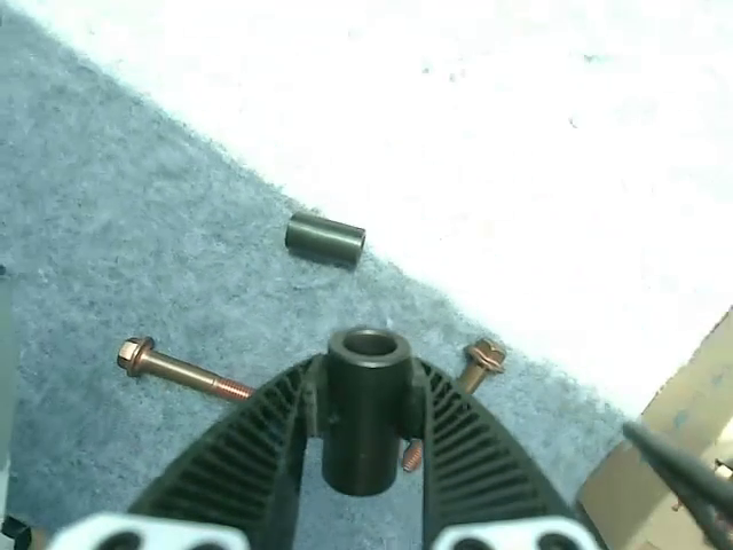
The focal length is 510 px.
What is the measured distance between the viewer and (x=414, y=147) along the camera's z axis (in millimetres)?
242

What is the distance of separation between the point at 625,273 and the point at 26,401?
0.305m

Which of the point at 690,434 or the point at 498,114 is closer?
the point at 690,434

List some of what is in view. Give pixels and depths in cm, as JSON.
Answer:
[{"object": "grey carpet", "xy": [103, 206], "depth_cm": 25.3}, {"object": "copper-coloured hex-head bolt", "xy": [482, 359], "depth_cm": 24.0}, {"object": "loose black sleeve", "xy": [325, 241], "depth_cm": 23.5}, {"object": "dark cylindrical metal sleeve", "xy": [364, 418], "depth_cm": 11.2}]

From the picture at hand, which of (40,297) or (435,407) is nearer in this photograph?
(435,407)

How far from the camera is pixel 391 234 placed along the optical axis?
247mm

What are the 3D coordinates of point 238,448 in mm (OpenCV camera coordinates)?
(-24, 30, 89)

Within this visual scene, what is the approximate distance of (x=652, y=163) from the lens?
237 mm

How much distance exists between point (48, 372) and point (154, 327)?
6.1 cm

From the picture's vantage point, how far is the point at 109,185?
0.826 ft

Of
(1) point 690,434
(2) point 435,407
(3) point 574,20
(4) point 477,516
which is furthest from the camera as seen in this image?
(3) point 574,20

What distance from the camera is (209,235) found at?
0.252 meters

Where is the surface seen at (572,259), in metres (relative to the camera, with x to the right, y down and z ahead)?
(0.090, -0.008, 0.243)

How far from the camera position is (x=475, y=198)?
9.56 inches

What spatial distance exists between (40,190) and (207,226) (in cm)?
8.5

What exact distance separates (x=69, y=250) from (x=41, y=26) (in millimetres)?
107

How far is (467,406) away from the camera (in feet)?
0.338

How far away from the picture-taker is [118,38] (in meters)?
0.244
